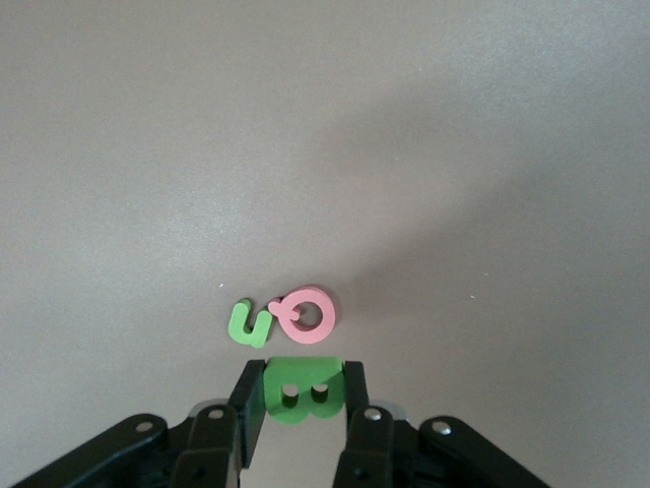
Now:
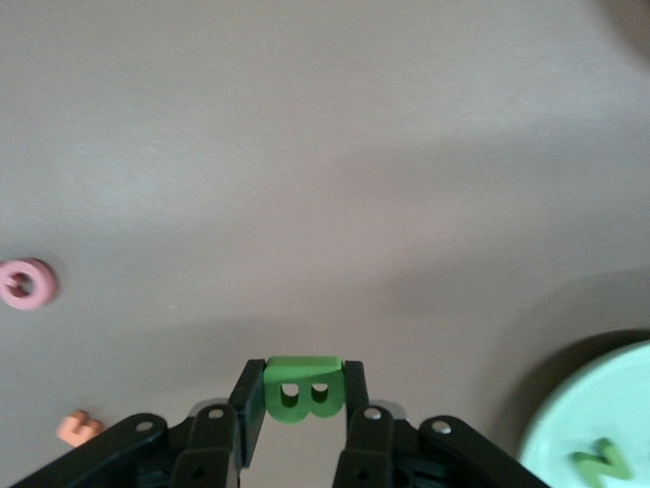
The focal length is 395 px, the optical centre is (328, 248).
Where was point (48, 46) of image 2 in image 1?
[288, 45]
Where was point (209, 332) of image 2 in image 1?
[518, 315]
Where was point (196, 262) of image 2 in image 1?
[491, 238]
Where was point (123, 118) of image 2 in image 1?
[382, 98]
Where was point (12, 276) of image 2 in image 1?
[294, 308]
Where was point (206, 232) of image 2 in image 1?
[497, 200]
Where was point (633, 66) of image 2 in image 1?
out of view
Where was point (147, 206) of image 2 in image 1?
[425, 190]
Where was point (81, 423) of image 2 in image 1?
hidden
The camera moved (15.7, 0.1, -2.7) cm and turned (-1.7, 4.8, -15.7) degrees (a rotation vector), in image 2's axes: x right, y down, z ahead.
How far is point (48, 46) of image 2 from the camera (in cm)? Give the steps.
In image 1: (288, 45)
Lens distortion: small
Without the rotation = (288, 45) rotated by (1.7, -4.8, 15.7) degrees = (313, 21)
Disparity in x = 313 − 48 = 265 px
Pixels from centre = 313 − 328 = -15 px
Depth = (focal length × move right − pixels from centre × move ahead) ÷ disparity = (395 × 15.7 − (-15) × (-2.7)) ÷ 265 = (6201.5 − 40.5) ÷ 265 = 6161 ÷ 265 = 23.2 cm
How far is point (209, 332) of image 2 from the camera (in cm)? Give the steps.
In image 1: (518, 315)
Lens distortion: small
Without the rotation = (518, 315) rotated by (1.7, -4.8, 15.7) degrees = (456, 344)
Disparity in x = 456 − 209 = 247 px
Pixels from centre = 456 − 328 = 128 px
Depth = (focal length × move right − pixels from centre × move ahead) ÷ disparity = (395 × 15.7 − 128 × (-2.7)) ÷ 247 = (6201.5 − (-345.6)) ÷ 247 = 6547.1 ÷ 247 = 26.5 cm
